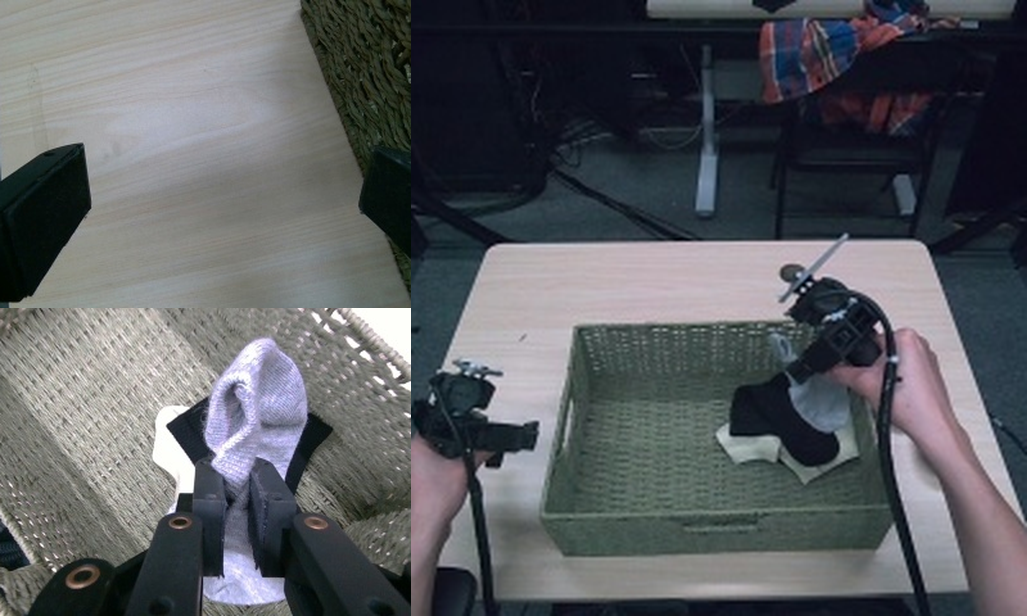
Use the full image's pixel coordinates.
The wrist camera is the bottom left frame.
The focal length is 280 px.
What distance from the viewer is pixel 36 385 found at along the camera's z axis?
287 millimetres

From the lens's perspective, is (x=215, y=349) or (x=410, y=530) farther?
(x=215, y=349)

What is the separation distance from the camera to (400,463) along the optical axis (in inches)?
8.06

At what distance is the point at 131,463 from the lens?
0.894ft

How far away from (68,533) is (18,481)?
2.56 inches

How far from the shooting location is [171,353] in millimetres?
278

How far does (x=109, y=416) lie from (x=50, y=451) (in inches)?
2.72

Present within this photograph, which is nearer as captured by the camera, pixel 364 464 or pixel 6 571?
pixel 6 571

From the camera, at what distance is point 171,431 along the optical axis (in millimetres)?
238

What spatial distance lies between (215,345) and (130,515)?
0.606ft

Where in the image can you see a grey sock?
(257, 412)

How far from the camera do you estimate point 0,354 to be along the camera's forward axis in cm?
29.3

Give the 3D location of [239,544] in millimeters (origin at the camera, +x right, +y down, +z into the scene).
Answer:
(13, 32, 106)

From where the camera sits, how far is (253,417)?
0.086 metres

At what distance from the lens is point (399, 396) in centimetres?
16.1

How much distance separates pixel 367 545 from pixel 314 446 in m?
0.092

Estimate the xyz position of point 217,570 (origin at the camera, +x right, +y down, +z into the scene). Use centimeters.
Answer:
(0.4, 3.2, 8.3)

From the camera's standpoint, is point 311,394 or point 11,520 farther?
point 311,394
